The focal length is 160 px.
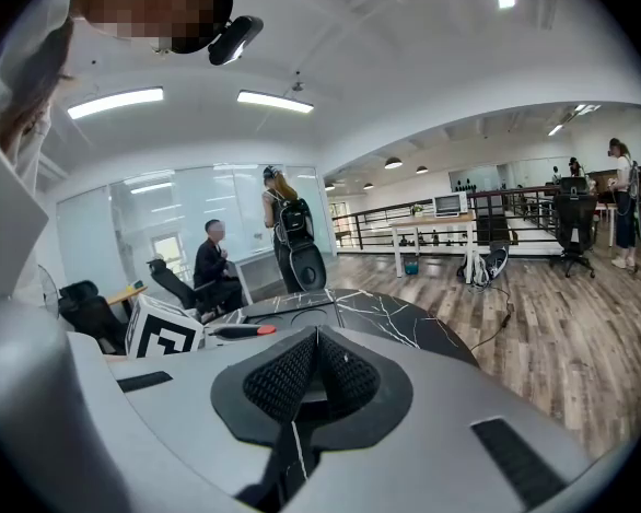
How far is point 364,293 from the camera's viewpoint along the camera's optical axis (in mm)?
571

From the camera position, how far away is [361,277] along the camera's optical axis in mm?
2545

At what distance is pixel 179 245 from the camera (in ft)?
7.243

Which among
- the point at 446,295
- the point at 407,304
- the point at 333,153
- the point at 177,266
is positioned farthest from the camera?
the point at 333,153

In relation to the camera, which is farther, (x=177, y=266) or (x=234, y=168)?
(x=234, y=168)

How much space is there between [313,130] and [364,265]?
3577mm

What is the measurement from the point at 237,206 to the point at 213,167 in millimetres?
827

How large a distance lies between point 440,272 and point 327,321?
7.525ft

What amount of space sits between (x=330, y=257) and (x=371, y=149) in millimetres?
2622

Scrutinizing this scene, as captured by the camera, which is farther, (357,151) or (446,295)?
(357,151)

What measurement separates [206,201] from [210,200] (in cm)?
7.8

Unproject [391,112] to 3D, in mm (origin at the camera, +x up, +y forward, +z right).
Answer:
(2565, 2230, 1278)

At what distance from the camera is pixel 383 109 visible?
229.8 centimetres

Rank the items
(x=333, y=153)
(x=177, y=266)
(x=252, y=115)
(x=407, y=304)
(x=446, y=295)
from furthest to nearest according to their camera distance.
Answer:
1. (x=333, y=153)
2. (x=252, y=115)
3. (x=177, y=266)
4. (x=446, y=295)
5. (x=407, y=304)

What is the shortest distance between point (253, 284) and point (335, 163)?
3205 mm

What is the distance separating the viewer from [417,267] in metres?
2.145

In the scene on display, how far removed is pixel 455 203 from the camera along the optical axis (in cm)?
165.9

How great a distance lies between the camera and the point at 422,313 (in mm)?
389

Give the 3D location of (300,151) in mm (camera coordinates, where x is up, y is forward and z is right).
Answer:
(2455, 3438, -471)

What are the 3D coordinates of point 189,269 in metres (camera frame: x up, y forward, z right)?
(-0.243, 2.338, -2.176)

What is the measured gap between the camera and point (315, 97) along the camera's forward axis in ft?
8.228

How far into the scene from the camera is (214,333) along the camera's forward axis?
0.671ft
